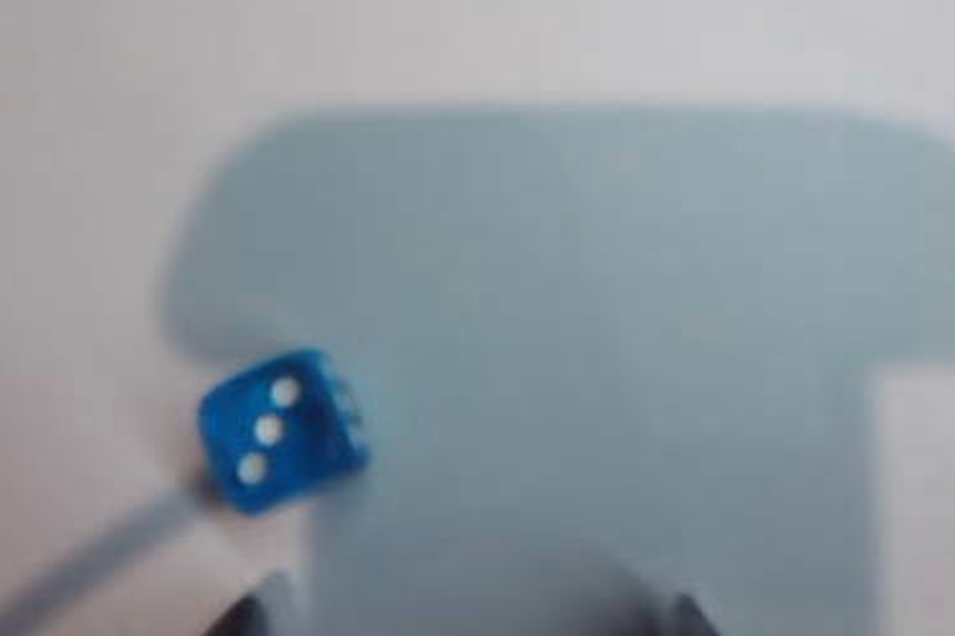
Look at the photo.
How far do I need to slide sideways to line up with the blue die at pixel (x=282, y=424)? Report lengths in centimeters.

1.7 centimeters left

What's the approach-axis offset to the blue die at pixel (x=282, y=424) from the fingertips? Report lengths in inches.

0.4 inches

